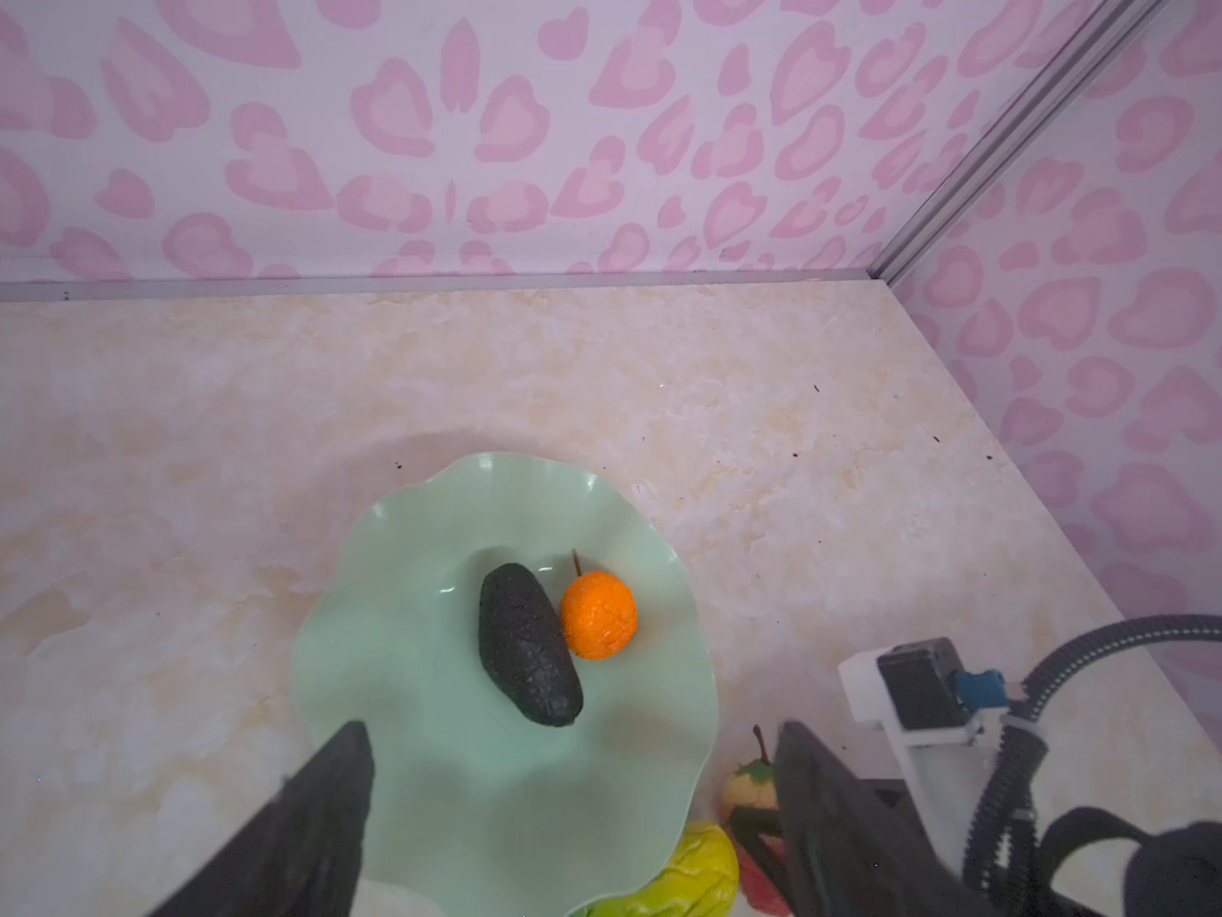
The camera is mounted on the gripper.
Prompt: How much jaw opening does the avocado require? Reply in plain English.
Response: Something like 48 millimeters.

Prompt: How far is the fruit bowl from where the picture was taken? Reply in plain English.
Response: Approximately 277 millimeters.

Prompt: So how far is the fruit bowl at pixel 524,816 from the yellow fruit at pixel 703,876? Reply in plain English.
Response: They're about 97 millimeters apart.

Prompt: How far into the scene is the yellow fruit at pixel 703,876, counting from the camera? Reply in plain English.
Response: Close to 265 millimeters.

